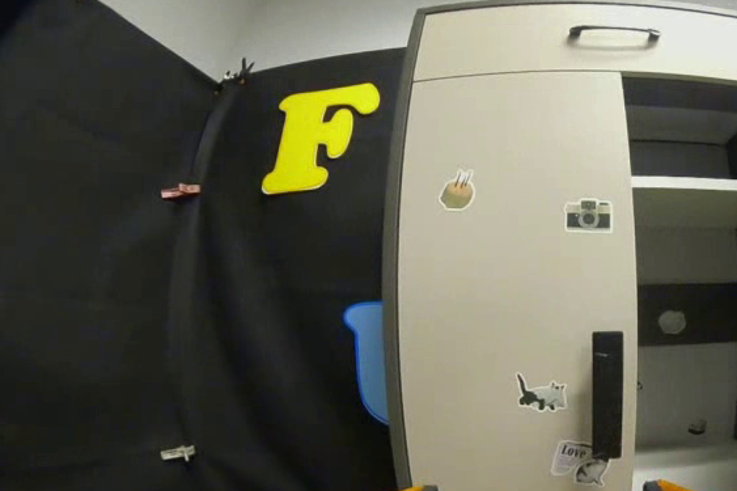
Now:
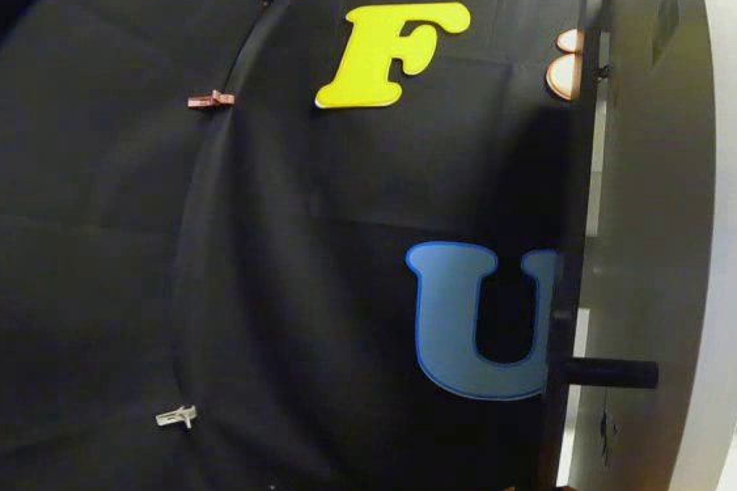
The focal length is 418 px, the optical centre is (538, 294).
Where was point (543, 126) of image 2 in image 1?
hidden
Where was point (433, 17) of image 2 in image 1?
[349, 100]
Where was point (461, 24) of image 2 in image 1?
[372, 104]
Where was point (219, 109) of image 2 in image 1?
[187, 198]
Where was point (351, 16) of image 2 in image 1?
[283, 105]
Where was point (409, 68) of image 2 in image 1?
[332, 152]
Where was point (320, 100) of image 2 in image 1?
[265, 187]
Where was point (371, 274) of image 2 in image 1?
[322, 335]
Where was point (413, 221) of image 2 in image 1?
[350, 287]
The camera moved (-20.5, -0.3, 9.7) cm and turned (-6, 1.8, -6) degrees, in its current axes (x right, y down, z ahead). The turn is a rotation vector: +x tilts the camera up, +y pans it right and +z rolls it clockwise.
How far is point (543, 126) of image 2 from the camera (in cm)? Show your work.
In image 1: hidden, so can't triangulate
Depth by eye ≈ 71.5 cm
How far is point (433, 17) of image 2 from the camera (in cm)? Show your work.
In image 1: (349, 100)
Lens distortion: too large to triangulate
Depth by eye ≈ 68.4 cm
